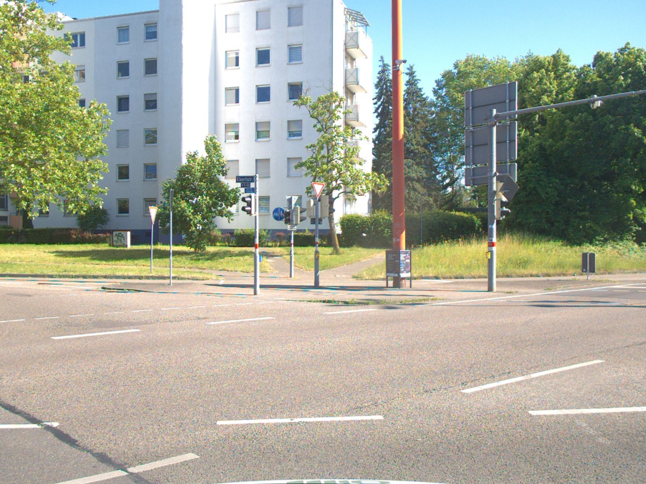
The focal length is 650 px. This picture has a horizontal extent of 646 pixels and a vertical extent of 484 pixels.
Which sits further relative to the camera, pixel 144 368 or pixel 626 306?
pixel 626 306

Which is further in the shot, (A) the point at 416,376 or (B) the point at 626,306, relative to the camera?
(B) the point at 626,306

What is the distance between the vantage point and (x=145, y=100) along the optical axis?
53.9 metres

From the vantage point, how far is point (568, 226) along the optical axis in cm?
4207

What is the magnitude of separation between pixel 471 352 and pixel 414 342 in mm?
1134

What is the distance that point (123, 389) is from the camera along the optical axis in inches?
283

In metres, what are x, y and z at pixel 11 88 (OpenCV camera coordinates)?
(-15.00, -7.05, 30.98)

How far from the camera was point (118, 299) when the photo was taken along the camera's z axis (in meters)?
17.9

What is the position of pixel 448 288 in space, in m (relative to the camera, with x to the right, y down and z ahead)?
(4.18, 1.50, 21.94)

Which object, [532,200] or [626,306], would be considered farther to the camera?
[532,200]

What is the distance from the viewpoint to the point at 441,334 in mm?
11200

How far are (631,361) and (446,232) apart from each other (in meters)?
40.2

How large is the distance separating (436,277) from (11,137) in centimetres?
2241

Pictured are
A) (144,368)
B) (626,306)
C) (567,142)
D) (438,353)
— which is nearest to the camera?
(144,368)

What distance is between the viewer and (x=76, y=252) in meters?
42.2

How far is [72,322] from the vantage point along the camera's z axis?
513 inches

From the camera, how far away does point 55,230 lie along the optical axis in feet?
168

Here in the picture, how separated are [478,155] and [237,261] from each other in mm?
16950

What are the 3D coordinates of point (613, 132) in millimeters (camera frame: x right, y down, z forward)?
(17773, -6369, 40410)

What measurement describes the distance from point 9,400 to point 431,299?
13122 mm

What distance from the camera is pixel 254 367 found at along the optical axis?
8420mm

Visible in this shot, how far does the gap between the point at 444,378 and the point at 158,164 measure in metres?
48.9

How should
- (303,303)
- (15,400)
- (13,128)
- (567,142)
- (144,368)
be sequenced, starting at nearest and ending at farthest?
(15,400)
(144,368)
(303,303)
(13,128)
(567,142)
